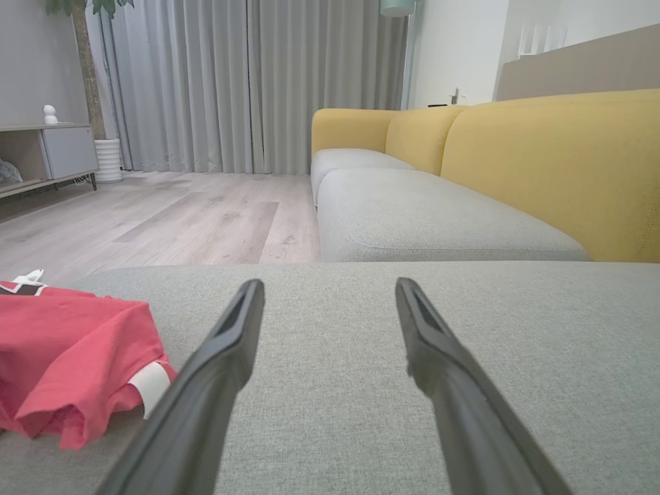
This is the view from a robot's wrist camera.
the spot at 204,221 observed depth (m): 1.9
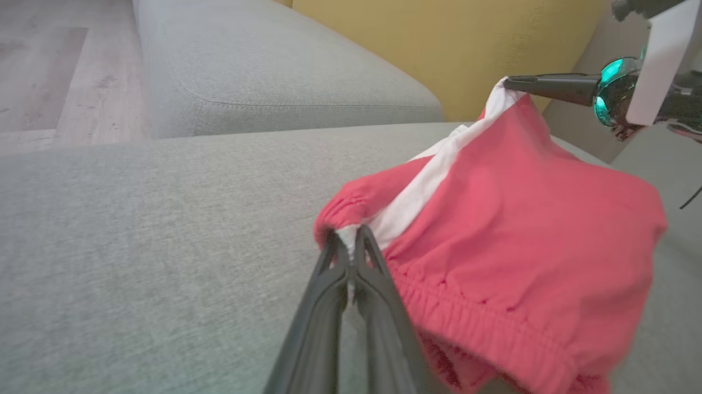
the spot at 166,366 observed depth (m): 0.1
